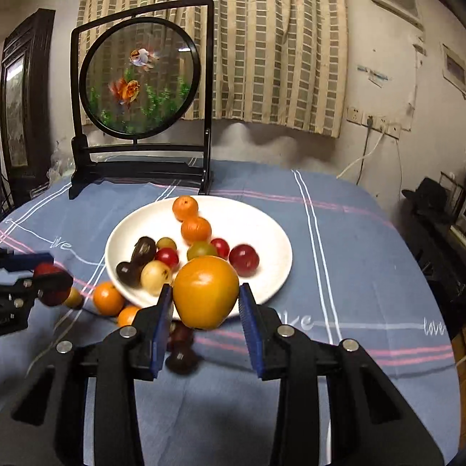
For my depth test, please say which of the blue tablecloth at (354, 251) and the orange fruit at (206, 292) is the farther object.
the blue tablecloth
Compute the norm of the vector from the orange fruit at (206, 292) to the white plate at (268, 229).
approx. 25 centimetres
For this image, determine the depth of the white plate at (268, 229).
approx. 33 centimetres
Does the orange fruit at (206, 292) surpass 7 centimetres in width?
no
